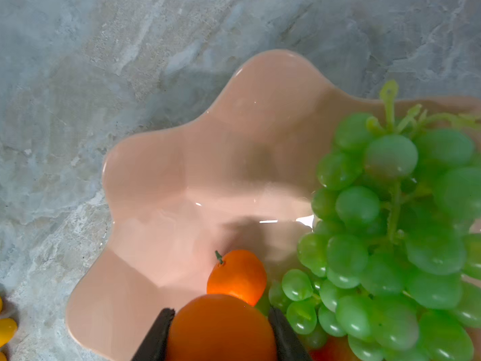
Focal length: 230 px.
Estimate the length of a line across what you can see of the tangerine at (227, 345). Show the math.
Actual span ≈ 3.6 cm
Edges: (167, 345), (275, 345)
Span in pixels = 275 - 167 = 108 px
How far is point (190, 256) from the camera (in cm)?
17.8
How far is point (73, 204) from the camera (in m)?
0.214
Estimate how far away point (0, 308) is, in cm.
22.6
